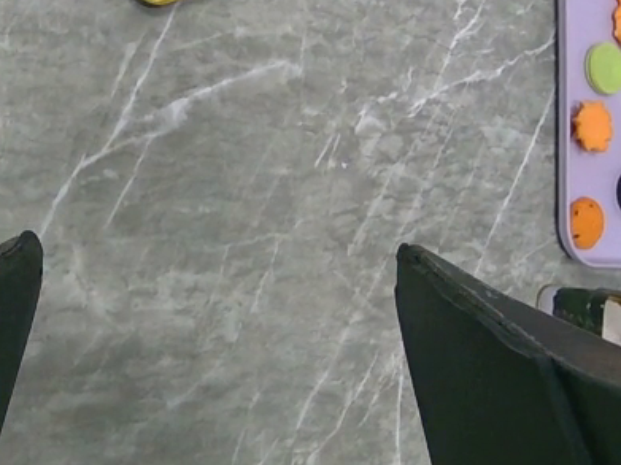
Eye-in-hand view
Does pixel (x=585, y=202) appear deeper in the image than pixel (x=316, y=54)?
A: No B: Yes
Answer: B
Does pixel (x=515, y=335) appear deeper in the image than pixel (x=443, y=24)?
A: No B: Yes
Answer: A
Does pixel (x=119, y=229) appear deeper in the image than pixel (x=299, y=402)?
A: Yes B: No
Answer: B
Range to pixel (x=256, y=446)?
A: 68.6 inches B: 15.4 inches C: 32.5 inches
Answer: B
